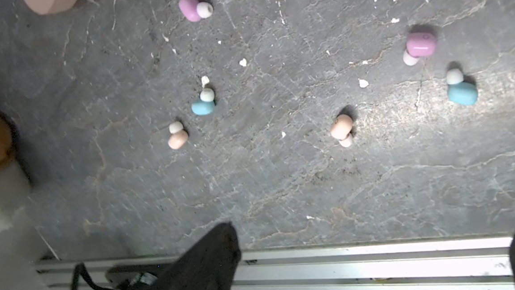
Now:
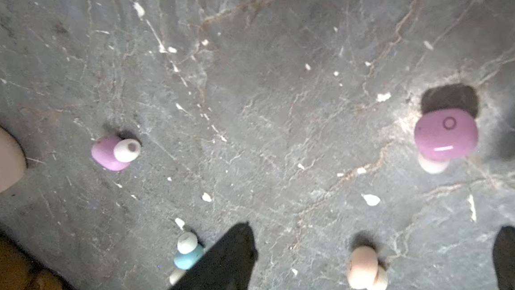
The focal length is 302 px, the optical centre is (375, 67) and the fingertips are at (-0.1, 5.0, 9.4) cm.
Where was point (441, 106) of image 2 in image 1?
[422, 31]
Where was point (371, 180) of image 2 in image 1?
[368, 69]
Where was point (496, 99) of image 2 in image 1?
[447, 36]
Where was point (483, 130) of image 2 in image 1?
[437, 50]
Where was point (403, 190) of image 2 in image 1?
[385, 79]
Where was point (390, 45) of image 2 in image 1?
out of view
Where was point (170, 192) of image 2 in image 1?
[212, 53]
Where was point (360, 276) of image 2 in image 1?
[338, 132]
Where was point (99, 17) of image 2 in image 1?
out of view
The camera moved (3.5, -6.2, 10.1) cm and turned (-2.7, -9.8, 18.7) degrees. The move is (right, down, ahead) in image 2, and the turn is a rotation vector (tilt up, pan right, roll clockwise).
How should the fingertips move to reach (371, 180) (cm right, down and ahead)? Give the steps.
In image 1: (368, 69)
Lens distortion: small
Without the rotation = (368, 69) rotated by (2.7, 9.8, -18.7) degrees = (418, 49)
Shift in y = 49 - 180 = -131 px
Pixels from centre = 49 - 67 = -18 px
Depth = (focal length · move down - pixels from centre · move ahead) / shift = (302 · (-6.2) - (-18) · 10.1) / (-131) = (-1872.4 - (-181.8)) / (-131) = -1690.6 / (-131) = 12.9 cm
Right of the camera ≈ -0.2 cm
Down from the camera ≈ 4.5 cm
Offset = (right, down, depth) - fingertips = (-0.2, 4.5, 12.9) - (-0.1, 5.0, 9.4) = (-0.1, -0.5, 3.5) cm
Between the fingers? no
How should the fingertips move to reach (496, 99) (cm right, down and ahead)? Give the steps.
In image 1: (447, 36)
Lens distortion: small
Without the rotation = (447, 36) rotated by (2.7, 9.8, -18.7) degrees = (487, -12)
Shift in y = -12 - 99 = -111 px
Pixels from centre = -12 - 67 = -79 px
Depth = (focal length · move down - pixels from centre · move ahead) / shift = (302 · (-6.2) - (-79) · 10.1) / (-111) = (-1872.4 - (-797.9)) / (-111) = -1074.5 / (-111) = 9.7 cm
Right of the camera = (x - centre x) · depth / focal length = (496 - 375) · 9.7 / 302 = 3.9 cm
Down from the camera = (y - centre y) · depth / focal length = (99 - 67) · 9.7 / 302 = 1.0 cm
Offset = (right, down, depth) - fingertips = (3.9, 1.0, 9.7) - (-0.1, 5.0, 9.4) = (4.0, -4.0, 0.3) cm
Between the fingers? no
